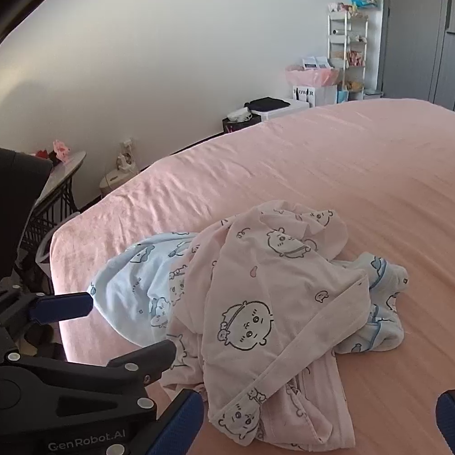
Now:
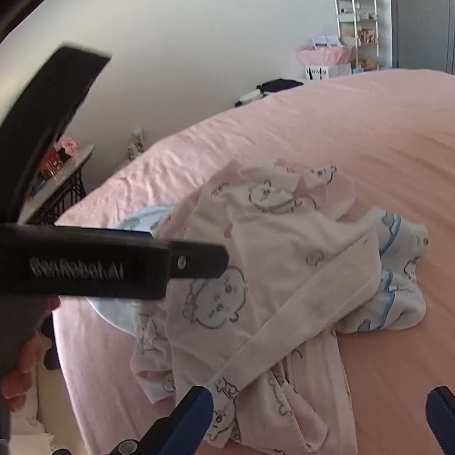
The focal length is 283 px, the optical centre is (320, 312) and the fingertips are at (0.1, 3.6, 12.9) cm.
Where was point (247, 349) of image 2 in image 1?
[273, 366]
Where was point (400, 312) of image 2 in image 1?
[384, 338]
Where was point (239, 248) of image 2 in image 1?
[264, 286]
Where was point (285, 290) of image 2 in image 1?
[300, 321]
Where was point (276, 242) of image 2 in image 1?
[293, 283]
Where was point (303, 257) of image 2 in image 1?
[313, 295]
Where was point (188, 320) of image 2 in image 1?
[222, 343]
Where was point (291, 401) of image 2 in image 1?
[305, 406]
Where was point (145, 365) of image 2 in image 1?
[174, 379]
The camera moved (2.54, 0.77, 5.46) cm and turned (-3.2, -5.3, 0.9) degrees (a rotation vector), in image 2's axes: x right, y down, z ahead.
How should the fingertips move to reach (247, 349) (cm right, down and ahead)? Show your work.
In image 1: (273, 366)
Lens distortion: small
Corrected for the turn = (273, 366) rotated by (3.2, 5.3, -0.9) degrees = (301, 350)
Parallax in x = 301 - 247 = 54 px
Pixels from centre = 301 - 320 = -19 px
Depth = (focal length * move right - pixels from centre * move ahead) / parallax = (283 * 2.54 - (-19) * 5.46) / 54 = (718.82 - (-103.74)) / 54 = 822.56 / 54 = 15.2 cm
Right of the camera ~ -4.1 cm
Down from the camera ~ 2.0 cm
Offset = (right, down, depth) - fingertips = (-4.1, 2.0, 15.2) - (0.1, 3.6, 12.9) = (-4.2, -1.6, 2.3) cm
Between the fingers? no
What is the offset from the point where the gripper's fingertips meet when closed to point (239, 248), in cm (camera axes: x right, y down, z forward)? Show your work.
In image 1: (264, 286)
Lens distortion: small
Corrected for the turn = (264, 286) rotated by (3.2, 5.3, -0.9) degrees = (290, 271)
Parallax in x = 290 - 239 = 51 px
Pixels from centre = 290 - 320 = -30 px
Depth = (focal length * move right - pixels from centre * move ahead) / parallax = (283 * 2.54 - (-30) * 5.46) / 51 = (718.82 - (-163.8)) / 51 = 882.62 / 51 = 17.3 cm
Right of the camera ~ -5.2 cm
Down from the camera ~ -4.1 cm
Offset = (right, down, depth) - fingertips = (-5.2, -4.1, 17.3) - (0.1, 3.6, 12.9) = (-5.3, -7.7, 4.4) cm
Between the fingers? no
